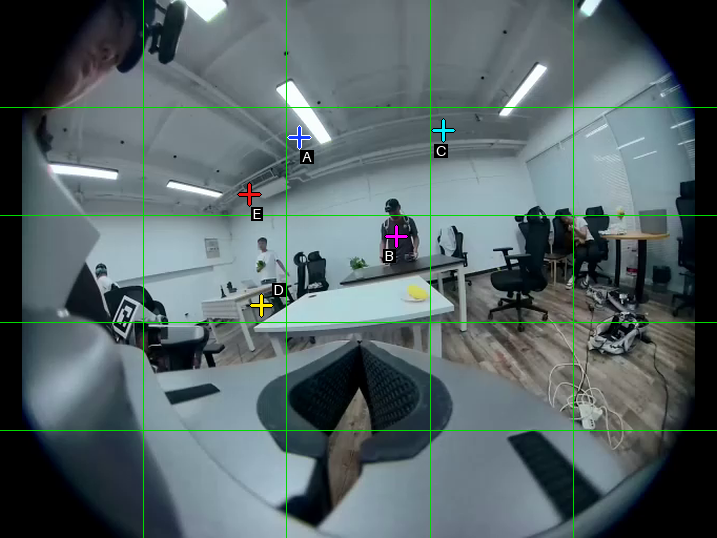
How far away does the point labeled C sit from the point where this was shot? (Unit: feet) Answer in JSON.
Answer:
{"estimate_ft": 9.1}
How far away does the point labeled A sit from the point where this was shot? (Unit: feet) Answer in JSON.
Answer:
{"estimate_ft": 9.1}
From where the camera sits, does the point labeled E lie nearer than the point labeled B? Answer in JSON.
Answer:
{"estimate": false}
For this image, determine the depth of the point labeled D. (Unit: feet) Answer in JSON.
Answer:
{"estimate_ft": 13.8}
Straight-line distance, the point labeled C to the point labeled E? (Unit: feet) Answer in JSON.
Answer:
{"estimate_ft": 18.0}
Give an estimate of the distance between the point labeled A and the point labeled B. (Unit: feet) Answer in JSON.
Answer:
{"estimate_ft": 9.9}
